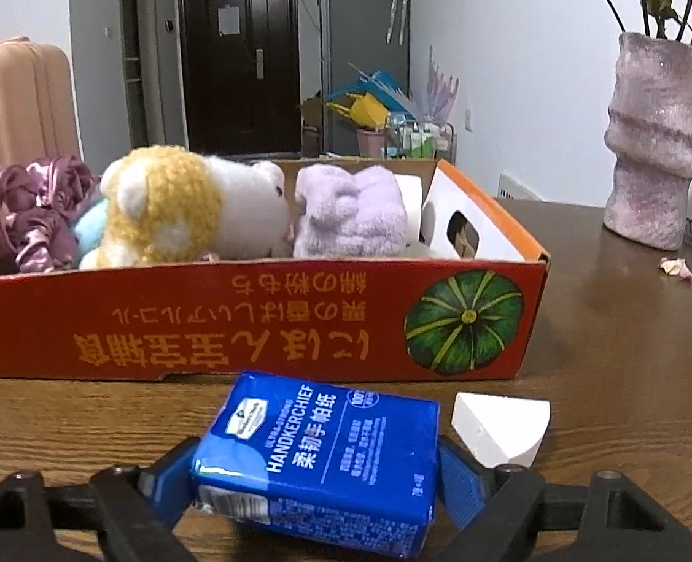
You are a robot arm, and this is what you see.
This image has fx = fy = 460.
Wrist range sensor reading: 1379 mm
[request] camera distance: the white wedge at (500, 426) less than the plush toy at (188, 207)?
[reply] Yes
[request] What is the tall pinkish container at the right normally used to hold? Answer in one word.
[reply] Flowers
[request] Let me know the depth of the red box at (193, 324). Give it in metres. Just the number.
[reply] 0.207
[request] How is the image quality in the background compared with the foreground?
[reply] Slightly softer and grainier
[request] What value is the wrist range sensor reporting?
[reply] The wrist range sensor is reporting 1379 mm.
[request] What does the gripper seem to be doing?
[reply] It seems to be grasping a blue pack of paper handkerchiefs on a wooden table.
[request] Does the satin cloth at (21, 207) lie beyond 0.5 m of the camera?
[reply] No
